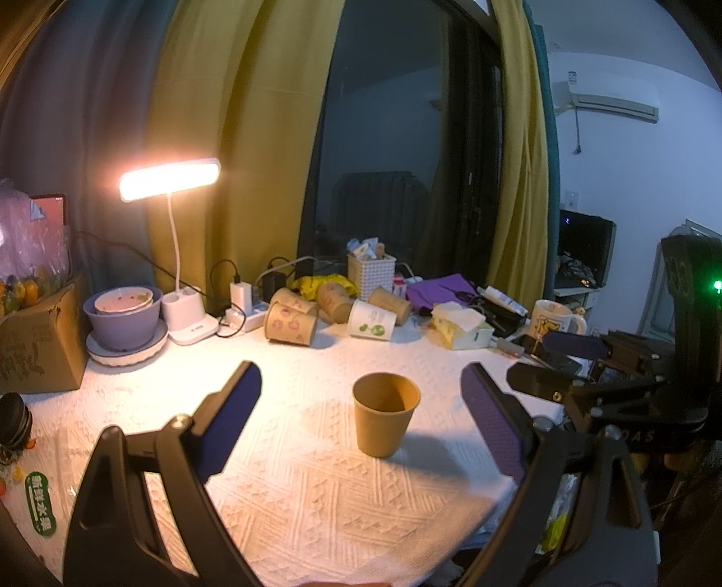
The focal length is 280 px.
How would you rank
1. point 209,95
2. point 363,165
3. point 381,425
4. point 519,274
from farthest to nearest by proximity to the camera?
point 519,274
point 363,165
point 209,95
point 381,425

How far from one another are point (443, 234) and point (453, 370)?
3.067ft

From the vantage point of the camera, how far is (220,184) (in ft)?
1.570

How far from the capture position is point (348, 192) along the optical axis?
0.786m

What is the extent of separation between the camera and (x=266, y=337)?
50.5cm

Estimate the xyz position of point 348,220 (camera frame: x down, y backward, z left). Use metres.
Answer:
(-0.217, -0.815, 0.032)

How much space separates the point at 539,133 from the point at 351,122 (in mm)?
945

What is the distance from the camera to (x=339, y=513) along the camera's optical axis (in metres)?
0.194

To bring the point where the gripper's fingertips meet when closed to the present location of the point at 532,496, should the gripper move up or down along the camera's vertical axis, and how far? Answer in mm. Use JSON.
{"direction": "down", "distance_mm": 18}

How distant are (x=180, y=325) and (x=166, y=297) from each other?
0.063 metres

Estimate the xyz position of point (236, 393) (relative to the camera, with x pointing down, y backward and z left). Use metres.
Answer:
(0.038, -0.091, 0.046)

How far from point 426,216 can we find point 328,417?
3.268 ft

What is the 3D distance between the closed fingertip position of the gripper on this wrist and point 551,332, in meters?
0.170

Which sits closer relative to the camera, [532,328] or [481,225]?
[532,328]

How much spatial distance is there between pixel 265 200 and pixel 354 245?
25.9cm

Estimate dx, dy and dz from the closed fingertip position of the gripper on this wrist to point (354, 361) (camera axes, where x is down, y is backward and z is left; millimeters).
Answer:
(83, -330, 7)

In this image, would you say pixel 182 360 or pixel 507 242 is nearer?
pixel 182 360

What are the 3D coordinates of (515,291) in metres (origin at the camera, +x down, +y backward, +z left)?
(0.000, -1.126, -0.720)

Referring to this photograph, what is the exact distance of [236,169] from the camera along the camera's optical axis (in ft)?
1.566

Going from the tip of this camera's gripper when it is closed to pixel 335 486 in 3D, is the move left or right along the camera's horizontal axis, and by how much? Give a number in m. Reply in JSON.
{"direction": "left", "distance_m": 0.023}

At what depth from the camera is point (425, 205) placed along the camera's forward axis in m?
1.109

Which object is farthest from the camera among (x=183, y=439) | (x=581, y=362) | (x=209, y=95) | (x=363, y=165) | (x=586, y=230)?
(x=586, y=230)

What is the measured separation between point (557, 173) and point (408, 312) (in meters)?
1.101

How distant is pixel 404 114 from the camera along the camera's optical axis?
34.46 inches

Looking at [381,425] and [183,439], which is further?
[381,425]

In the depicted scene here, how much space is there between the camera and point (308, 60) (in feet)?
1.429

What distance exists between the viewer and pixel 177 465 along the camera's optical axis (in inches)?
2.08
